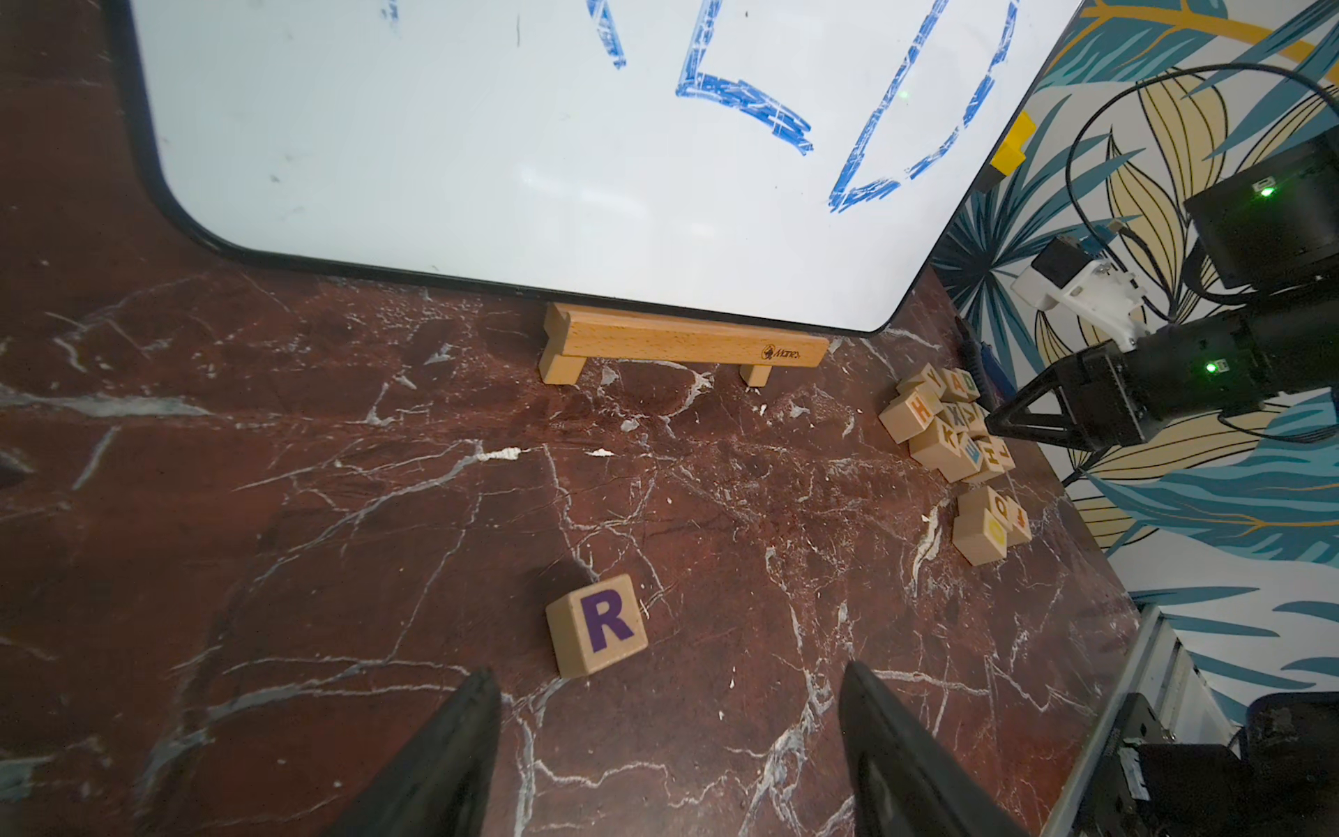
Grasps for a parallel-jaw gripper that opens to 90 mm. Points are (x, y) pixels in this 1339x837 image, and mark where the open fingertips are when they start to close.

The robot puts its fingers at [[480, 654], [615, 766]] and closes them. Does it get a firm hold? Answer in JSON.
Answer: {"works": false, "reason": "slips"}

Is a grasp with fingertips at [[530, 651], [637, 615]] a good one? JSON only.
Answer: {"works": true}

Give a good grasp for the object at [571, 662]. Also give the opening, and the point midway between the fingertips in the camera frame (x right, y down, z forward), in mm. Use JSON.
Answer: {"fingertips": [[558, 549], [614, 718]], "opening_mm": 71, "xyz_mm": [-36, 88, 207]}

